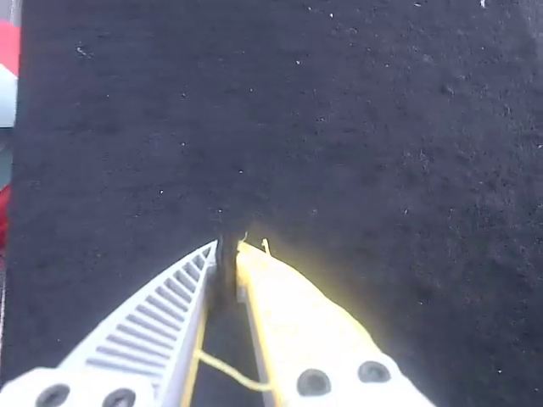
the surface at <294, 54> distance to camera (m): 0.226
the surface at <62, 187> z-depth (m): 0.188
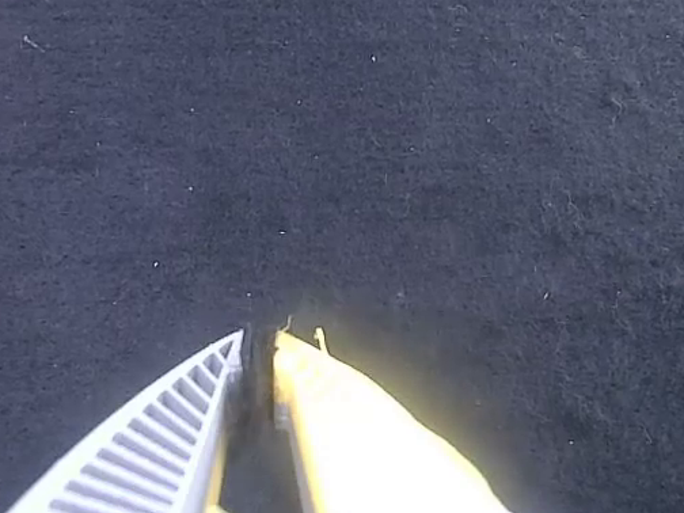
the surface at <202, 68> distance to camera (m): 0.216
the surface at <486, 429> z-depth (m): 0.192
